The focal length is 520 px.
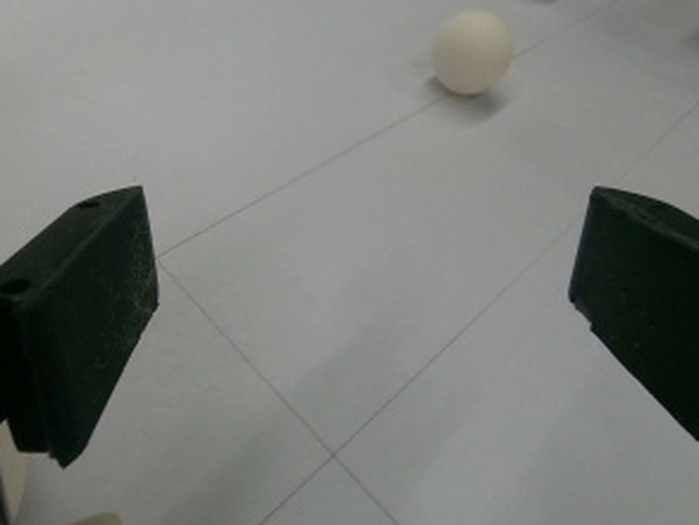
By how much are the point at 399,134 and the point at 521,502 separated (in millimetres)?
164

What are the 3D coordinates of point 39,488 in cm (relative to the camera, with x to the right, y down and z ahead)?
(-8.1, 5.9, 13.1)

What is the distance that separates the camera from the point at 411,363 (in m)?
0.17

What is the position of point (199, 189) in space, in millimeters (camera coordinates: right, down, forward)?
(-60, -29, 206)

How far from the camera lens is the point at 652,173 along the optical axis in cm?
25.4

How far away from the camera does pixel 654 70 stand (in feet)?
1.05

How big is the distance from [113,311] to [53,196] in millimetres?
136

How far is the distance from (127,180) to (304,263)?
0.08 metres

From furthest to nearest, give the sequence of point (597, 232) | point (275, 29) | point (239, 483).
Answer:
point (275, 29), point (239, 483), point (597, 232)

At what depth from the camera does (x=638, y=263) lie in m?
0.08

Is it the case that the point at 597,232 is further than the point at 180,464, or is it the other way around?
the point at 180,464

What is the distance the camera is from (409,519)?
140 mm

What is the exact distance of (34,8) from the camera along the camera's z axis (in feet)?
0.91

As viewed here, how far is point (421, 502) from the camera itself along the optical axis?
0.14 m

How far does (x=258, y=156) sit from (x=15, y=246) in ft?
0.33

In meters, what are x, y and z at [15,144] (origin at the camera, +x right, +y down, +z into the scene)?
(-0.138, -0.049, 0.208)

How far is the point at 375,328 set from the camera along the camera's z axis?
0.18 metres

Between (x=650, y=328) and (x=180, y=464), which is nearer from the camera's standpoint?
(x=650, y=328)

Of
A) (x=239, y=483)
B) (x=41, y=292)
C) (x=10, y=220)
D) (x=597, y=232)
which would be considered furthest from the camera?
(x=10, y=220)

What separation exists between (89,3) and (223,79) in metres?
0.10

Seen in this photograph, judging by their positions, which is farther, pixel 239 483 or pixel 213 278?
pixel 213 278

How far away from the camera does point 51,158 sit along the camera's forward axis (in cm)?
20.6

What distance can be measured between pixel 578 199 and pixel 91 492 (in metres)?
0.22
